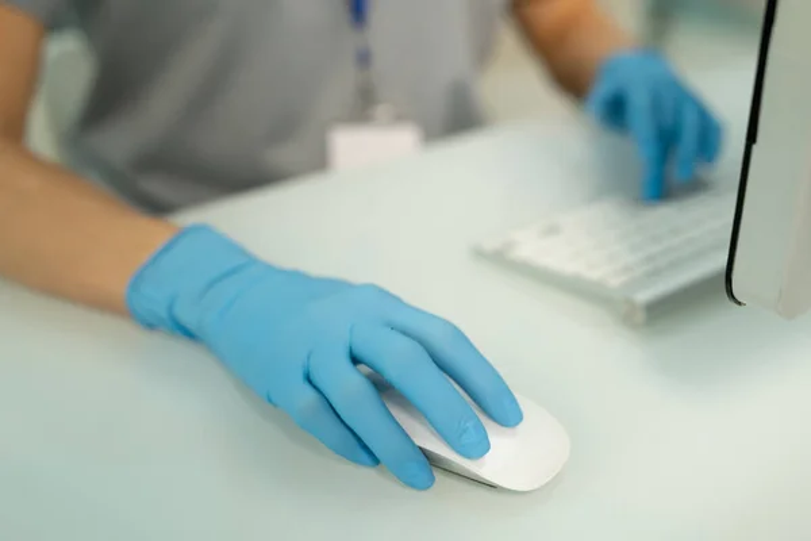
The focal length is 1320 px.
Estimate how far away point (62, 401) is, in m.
0.774
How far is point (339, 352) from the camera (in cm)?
72.0
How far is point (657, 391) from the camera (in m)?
0.763
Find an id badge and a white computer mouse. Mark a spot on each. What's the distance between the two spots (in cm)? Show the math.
Id badge: at (372, 144), depth ~ 116.2 cm
White computer mouse: at (507, 445), depth ~ 70.4 cm
Offset in the image plane ~ 22.0 cm
Depth offset = 116.2 - 70.4 = 45.8 cm
Distance = sqrt(offset in the image plane**2 + depth offset**2) = sqrt(22.0**2 + 45.8**2) = 50.8 cm
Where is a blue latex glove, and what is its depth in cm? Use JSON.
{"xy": [325, 350], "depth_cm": 72.2}
